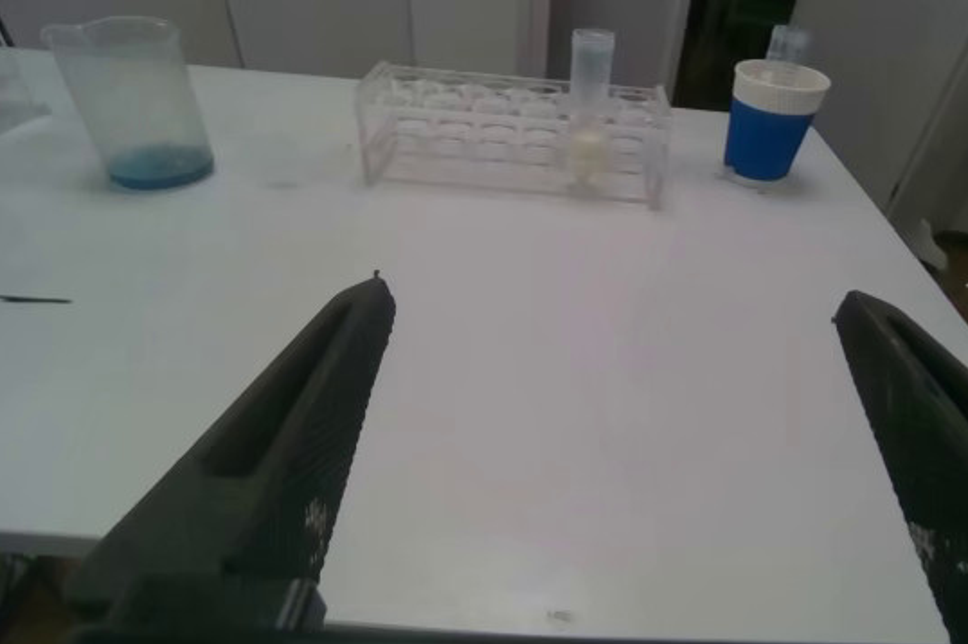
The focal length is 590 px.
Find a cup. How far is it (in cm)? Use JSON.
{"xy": [779, 89], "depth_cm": 45.4}
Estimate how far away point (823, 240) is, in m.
0.46
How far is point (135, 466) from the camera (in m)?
0.26
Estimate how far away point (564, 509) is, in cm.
25.7
